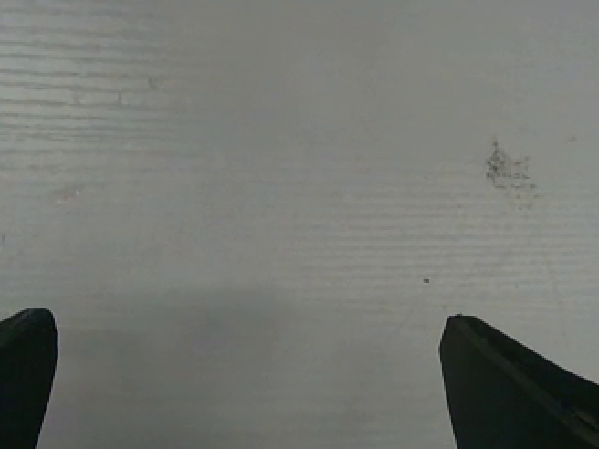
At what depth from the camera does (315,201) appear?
0.692ft

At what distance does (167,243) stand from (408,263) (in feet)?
0.239

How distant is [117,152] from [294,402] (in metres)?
0.088

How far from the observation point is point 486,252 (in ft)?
0.740

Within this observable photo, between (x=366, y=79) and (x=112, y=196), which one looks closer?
(x=112, y=196)

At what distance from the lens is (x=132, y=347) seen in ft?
0.643

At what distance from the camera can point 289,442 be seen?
20.8cm

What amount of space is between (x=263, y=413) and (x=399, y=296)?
0.054m

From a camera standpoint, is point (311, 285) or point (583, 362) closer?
point (311, 285)

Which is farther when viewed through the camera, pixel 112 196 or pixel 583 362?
pixel 583 362

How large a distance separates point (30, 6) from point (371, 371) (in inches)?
5.57

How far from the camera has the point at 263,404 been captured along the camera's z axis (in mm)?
206

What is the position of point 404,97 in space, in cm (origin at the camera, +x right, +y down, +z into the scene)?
(3.2, -3.8, 21.9)

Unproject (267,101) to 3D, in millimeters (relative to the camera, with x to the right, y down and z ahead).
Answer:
(-9, -35, 207)

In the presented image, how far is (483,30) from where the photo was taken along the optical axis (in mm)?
226

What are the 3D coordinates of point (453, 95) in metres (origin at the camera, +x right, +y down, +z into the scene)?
(0.047, -0.040, 0.223)

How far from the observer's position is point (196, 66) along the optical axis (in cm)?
20.2

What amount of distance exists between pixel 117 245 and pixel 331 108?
2.90 inches

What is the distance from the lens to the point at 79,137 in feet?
0.634

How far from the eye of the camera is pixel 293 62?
0.209 metres

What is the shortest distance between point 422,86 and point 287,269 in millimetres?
70
